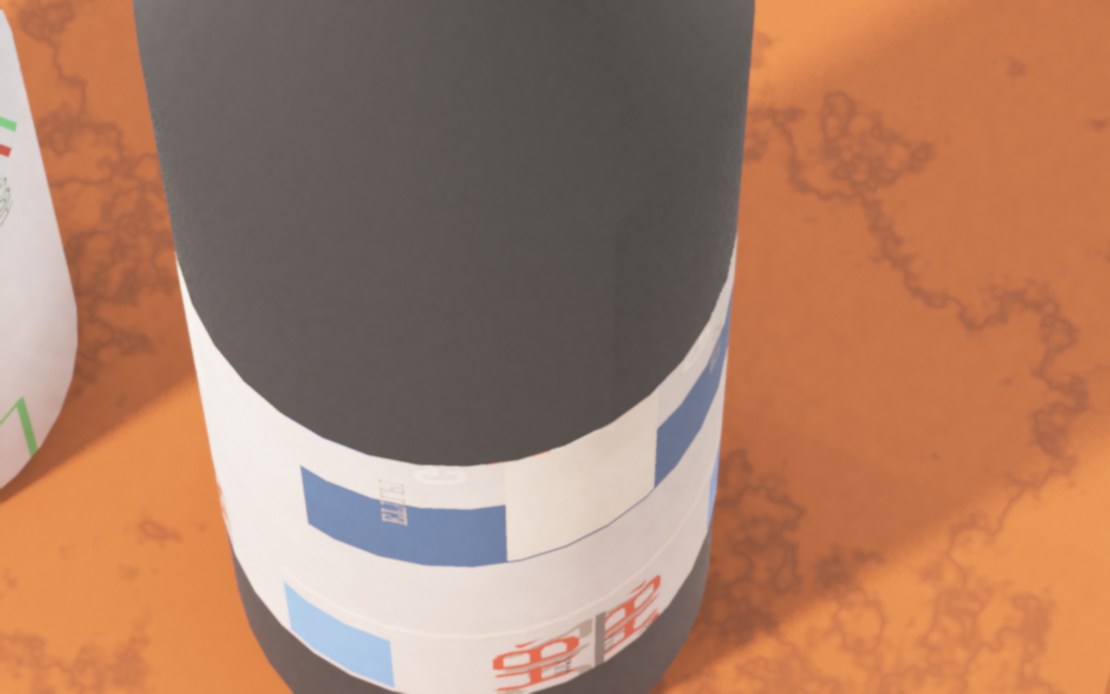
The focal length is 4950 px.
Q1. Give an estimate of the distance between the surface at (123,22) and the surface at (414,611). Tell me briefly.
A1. 18.2 cm or so.

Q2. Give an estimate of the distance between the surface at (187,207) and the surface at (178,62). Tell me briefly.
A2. 3.5 cm or so.

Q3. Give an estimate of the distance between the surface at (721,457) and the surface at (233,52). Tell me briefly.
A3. 26.4 cm or so.

